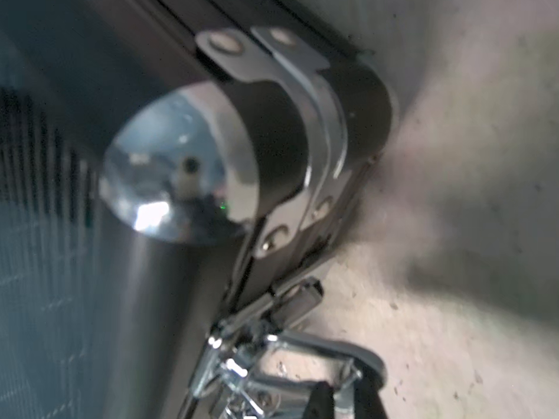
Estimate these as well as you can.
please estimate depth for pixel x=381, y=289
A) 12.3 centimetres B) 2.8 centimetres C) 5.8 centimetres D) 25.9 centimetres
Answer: A) 12.3 centimetres
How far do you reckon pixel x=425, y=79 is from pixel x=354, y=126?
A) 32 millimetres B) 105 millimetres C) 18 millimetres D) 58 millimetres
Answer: A) 32 millimetres
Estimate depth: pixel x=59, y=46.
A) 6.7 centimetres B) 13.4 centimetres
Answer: A) 6.7 centimetres
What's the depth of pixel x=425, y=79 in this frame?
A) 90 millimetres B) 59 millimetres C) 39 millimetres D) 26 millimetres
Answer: A) 90 millimetres
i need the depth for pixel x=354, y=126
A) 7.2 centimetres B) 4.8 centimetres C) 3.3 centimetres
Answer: A) 7.2 centimetres
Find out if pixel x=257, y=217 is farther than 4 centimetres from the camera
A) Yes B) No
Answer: A) Yes
